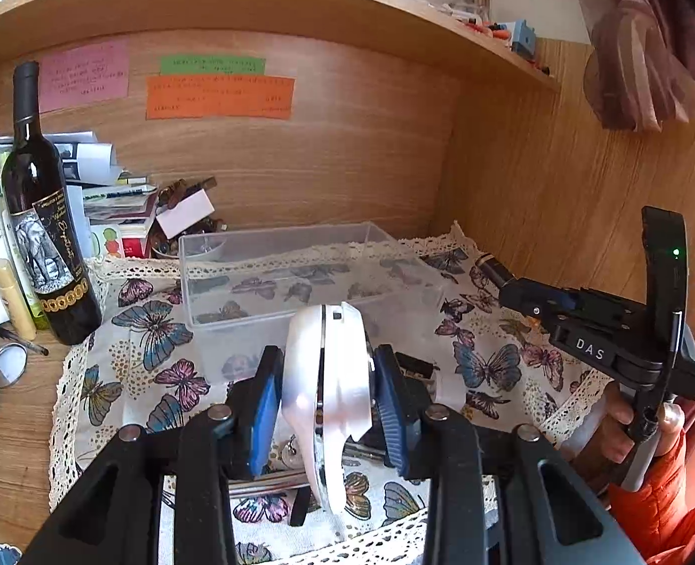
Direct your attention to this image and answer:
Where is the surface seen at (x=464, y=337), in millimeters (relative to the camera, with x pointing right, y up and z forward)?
(148, -69, 364)

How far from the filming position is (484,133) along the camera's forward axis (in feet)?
1.501

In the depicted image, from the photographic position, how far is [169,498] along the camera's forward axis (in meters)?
0.146

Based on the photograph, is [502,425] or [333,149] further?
[333,149]

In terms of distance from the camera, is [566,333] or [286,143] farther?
[286,143]

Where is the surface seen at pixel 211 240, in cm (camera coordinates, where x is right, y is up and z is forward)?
(-15.9, 4.9, 33.2)

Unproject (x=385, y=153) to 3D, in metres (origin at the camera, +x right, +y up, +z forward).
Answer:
(0.068, 0.225, 0.502)

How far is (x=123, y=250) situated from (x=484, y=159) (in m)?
0.564

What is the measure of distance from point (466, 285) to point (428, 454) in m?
0.446

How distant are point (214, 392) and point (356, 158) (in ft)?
1.355

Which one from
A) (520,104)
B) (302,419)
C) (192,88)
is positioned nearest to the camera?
(302,419)

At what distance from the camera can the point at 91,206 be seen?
232mm

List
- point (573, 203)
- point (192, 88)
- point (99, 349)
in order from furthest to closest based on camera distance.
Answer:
1. point (573, 203)
2. point (192, 88)
3. point (99, 349)

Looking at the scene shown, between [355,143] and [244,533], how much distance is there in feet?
1.693

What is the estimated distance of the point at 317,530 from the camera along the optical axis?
0.156 m

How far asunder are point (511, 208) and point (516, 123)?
142mm

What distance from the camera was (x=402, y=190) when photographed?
56.0 cm

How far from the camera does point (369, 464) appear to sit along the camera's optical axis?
209 mm

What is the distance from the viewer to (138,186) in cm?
27.2

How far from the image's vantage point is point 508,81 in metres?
0.356

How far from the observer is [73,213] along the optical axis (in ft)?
0.712

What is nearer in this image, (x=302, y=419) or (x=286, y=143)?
(x=302, y=419)

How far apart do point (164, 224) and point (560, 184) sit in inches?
21.40
